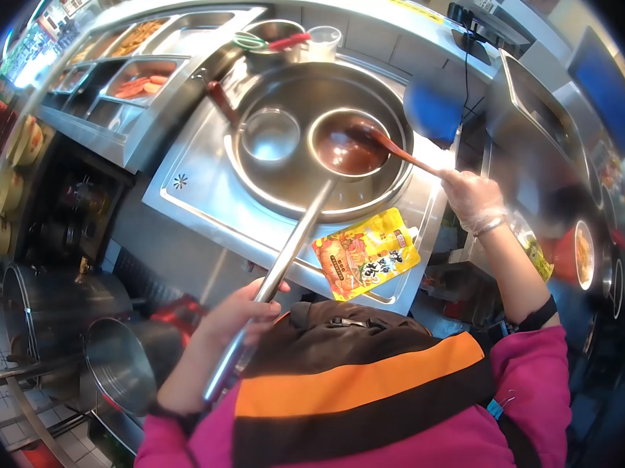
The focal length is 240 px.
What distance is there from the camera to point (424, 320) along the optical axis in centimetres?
112.4

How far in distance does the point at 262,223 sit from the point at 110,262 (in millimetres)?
1324

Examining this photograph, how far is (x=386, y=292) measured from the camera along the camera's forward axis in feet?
1.46

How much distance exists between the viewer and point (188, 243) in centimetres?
112.7

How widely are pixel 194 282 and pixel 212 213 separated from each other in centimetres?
90.3

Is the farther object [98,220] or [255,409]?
[98,220]

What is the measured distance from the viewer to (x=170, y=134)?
1.787ft

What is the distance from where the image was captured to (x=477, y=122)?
562mm

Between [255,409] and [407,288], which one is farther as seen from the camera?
[407,288]

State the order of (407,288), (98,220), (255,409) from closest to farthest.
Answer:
(255,409), (407,288), (98,220)

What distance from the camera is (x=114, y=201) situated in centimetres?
107.3

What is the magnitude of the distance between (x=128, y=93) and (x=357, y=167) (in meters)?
0.72

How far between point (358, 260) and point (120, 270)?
1.44 meters

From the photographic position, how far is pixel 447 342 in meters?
0.20

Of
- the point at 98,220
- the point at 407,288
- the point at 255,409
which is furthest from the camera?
the point at 98,220

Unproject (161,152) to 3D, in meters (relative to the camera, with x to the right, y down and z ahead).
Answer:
(-0.400, -0.224, 0.519)

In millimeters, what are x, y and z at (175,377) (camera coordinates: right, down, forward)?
(-190, 196, 248)

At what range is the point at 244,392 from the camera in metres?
0.16

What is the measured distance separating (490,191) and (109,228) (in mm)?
1757

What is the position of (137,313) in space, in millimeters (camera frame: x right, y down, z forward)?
(-960, 422, 998)

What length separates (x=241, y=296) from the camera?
299 mm

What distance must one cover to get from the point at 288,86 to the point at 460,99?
499mm
